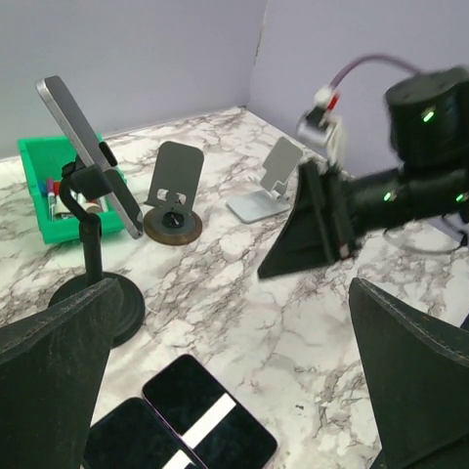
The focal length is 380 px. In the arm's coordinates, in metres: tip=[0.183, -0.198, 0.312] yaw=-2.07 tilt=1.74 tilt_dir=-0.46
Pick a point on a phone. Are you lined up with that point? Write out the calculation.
Phone: at (226, 437)
Going straight down, the gripper lands: below the picture
Error right in the picture ≈ 0.040 m
Error up in the picture ≈ 0.065 m
Picture right, in the arm's axes = (cos(yaw), sin(yaw)) = (cos(-2.07), sin(-2.07)) = (-0.479, -0.878)
Picture up, in the arm's axes = (-sin(yaw), cos(yaw)) = (0.878, -0.479)
Move = error right · picture right + error up · picture up = 0.040 · (-0.479, -0.878) + 0.065 · (0.878, -0.479) = (0.038, -0.066) m
New position = tip + move = (0.183, -0.198) + (0.038, -0.066) = (0.221, -0.264) m
Distance to move = √(0.038² + (-0.066)²) = 0.076 m
Lined up (within 0.02 m)? 0.076 ≥ 0.02, so no
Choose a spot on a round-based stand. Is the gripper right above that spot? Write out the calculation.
Round-based stand: at (130, 318)
Going straight down, the gripper lands: below the picture
Error right in the picture ≈ -0.085 m
Error up in the picture ≈ 0.189 m
Picture right, in the arm's axes = (cos(yaw), sin(yaw)) = (cos(-2.07), sin(-2.07)) = (-0.479, -0.878)
Picture up, in the arm's axes = (-sin(yaw), cos(yaw)) = (0.878, -0.479)
Move = error right · picture right + error up · picture up = -0.085 · (-0.479, -0.878) + 0.189 · (0.878, -0.479) = (0.207, -0.016) m
New position = tip + move = (0.183, -0.198) + (0.207, -0.016) = (0.390, -0.214) m
Distance to move = √(0.207² + (-0.016)²) = 0.208 m
Lined up (within 0.02 m)? 0.208 ≥ 0.02, so no
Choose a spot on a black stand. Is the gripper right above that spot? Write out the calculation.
Black stand: at (87, 181)
Going straight down, the gripper lands: below the picture
Error right in the picture ≈ -0.112 m
Error up in the picture ≈ 0.159 m
Picture right, in the arm's axes = (cos(yaw), sin(yaw)) = (cos(-2.07), sin(-2.07)) = (-0.479, -0.878)
Picture up, in the arm's axes = (-sin(yaw), cos(yaw)) = (0.878, -0.479)
Move = error right · picture right + error up · picture up = -0.112 · (-0.479, -0.878) + 0.159 · (0.878, -0.479) = (0.193, 0.022) m
New position = tip + move = (0.183, -0.198) + (0.193, 0.022) = (0.376, -0.176) m
Distance to move = √(0.193² + 0.022²) = 0.194 m
Lined up (within 0.02 m)? 0.194 ≥ 0.02, so no
